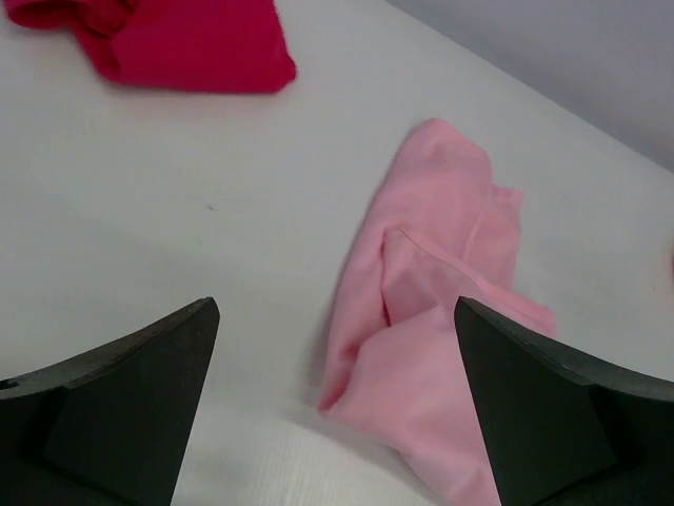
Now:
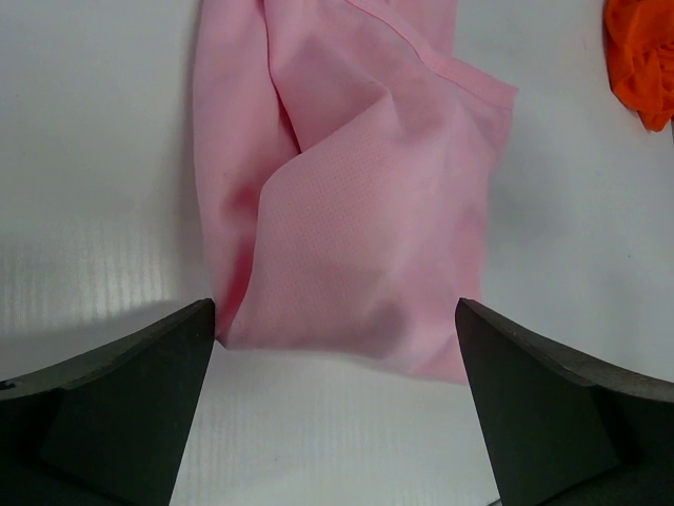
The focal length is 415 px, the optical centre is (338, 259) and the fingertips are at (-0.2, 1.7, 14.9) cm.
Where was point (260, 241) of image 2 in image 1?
[355, 370]
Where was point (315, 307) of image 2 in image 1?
[376, 410]
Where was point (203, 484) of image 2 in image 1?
out of view
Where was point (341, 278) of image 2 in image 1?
[395, 398]
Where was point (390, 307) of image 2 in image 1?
[425, 423]
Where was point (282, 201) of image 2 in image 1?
[371, 351]
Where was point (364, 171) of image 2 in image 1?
[418, 341]
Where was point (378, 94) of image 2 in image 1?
[435, 303]
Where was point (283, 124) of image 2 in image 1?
[384, 315]
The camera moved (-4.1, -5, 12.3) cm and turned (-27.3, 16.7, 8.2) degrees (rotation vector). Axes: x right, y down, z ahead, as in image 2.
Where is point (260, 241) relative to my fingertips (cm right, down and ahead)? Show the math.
In image 1: (355, 370)
Lens distortion: small
Corrected for the turn = (355, 370) rotated by (27.3, -16.7, -8.2) degrees = (232, 173)
Shift in y = 173 − 241 = -68 px
Pixels from centre = 173 − 259 = -86 px
Depth = (focal length × move down − pixels from centre × move ahead) ÷ shift = (415 × (-5) − (-86) × 12.3) ÷ (-68) = (-2075 − (-1057.8)) ÷ (-68) = -1017.2 ÷ (-68) = 15.0 cm
Right of the camera = (x − centre x) × depth ÷ focal length = (260 − 338) × 15.0 ÷ 415 = -2.8 cm
Down from the camera = (y − centre y) × depth ÷ focal length = (241 − 259) × 15.0 ÷ 415 = -0.7 cm
Offset = (right, down, depth) − fingertips = (-2.8, -0.7, 15.0) − (-0.2, 1.7, 14.9) = (-2.6, -2.4, 0.1) cm
Between the fingers? no
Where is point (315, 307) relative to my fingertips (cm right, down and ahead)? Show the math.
In image 1: (376, 410)
Lens distortion: small
Corrected for the turn = (376, 410) rotated by (27.3, -16.7, -8.2) degrees = (259, 208)
Shift in y = 208 − 307 = -99 px
Pixels from centre = 208 − 259 = -51 px
Depth = (focal length × move down − pixels from centre × move ahead) ÷ shift = (415 × (-5) − (-51) × 12.3) ÷ (-99) = (-2075 − (-627.3)) ÷ (-99) = -1447.7 ÷ (-99) = 14.6 cm
Right of the camera = (x − centre x) × depth ÷ focal length = (315 − 338) × 14.6 ÷ 415 = -0.8 cm
Down from the camera = (y − centre y) × depth ÷ focal length = (307 − 259) × 14.6 ÷ 415 = 1.7 cm
Offset = (right, down, depth) − fingertips = (-0.8, 1.7, 14.6) − (-0.2, 1.7, 14.9) = (-0.6, 0.0, -0.3) cm
Between the fingers? yes
